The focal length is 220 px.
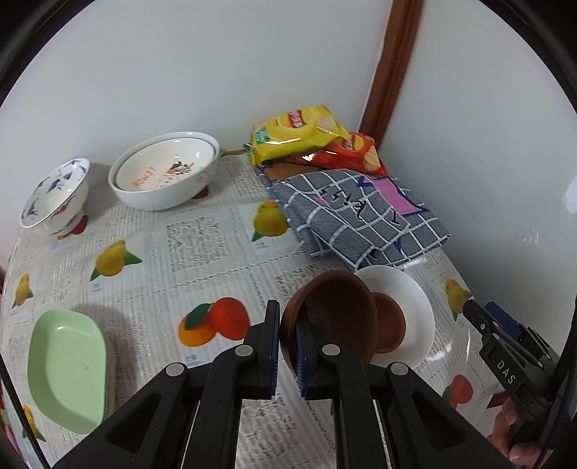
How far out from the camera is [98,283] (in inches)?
8.68

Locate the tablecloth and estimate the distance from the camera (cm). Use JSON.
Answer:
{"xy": [194, 253], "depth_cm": 27.7}

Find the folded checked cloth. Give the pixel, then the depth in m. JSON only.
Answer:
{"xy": [360, 213], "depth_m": 0.328}

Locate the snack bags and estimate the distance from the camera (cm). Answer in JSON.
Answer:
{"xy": [299, 134], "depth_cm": 35.6}

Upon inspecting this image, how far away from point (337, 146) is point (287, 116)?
0.114 meters

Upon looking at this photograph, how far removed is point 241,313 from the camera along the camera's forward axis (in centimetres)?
24.0

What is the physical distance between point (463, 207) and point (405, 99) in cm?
31.1

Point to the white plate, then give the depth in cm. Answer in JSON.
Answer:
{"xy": [414, 318], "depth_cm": 21.9}

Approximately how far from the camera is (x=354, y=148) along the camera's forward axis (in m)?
0.393

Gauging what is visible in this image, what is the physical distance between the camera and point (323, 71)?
0.381 meters

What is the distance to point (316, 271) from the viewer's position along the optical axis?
0.934 feet

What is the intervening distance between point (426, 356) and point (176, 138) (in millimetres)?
514

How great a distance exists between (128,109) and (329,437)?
58.3cm

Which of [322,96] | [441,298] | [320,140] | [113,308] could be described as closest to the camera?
[113,308]

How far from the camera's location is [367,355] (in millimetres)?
119

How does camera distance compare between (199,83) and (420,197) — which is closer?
(199,83)

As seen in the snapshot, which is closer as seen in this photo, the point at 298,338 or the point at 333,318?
the point at 298,338

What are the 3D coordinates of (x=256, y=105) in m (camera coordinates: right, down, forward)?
(-0.062, -0.312, 0.400)

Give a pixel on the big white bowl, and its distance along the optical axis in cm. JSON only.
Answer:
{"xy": [163, 175], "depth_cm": 34.8}

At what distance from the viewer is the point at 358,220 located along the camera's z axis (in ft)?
1.029

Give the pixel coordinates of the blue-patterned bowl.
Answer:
(55, 197)

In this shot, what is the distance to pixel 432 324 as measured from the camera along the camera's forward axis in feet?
0.651

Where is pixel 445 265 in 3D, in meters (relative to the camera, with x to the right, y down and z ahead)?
(0.296, 0.026, 0.331)
